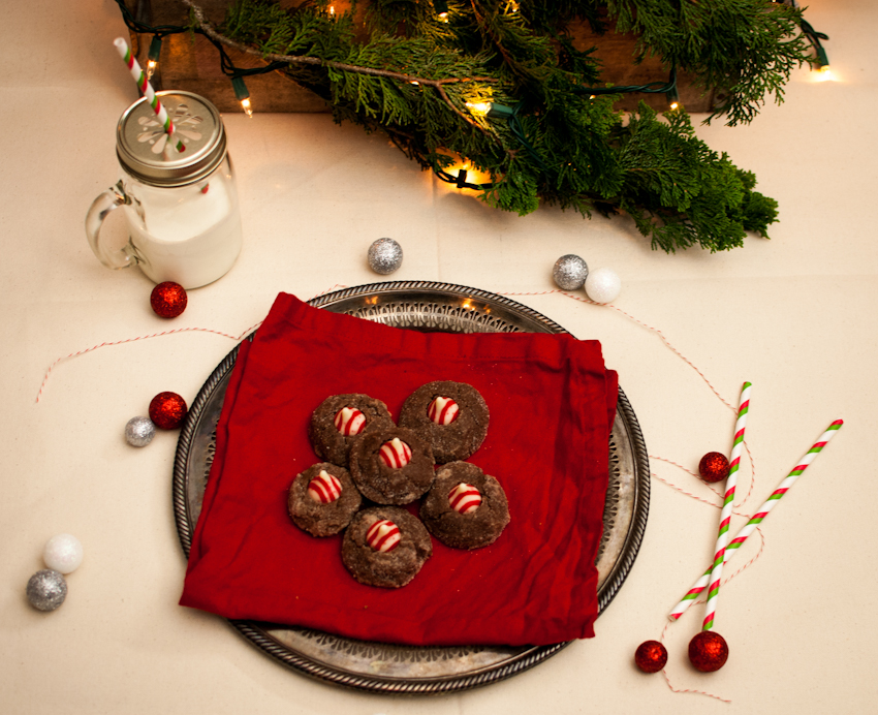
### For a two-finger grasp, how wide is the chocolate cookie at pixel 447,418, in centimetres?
About 6.2 cm

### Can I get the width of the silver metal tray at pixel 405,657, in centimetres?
About 32.0 cm

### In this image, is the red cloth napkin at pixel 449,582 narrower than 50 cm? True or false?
True

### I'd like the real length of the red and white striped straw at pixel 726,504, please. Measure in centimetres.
About 18.8 cm

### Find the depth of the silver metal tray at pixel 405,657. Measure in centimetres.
About 80.1 cm

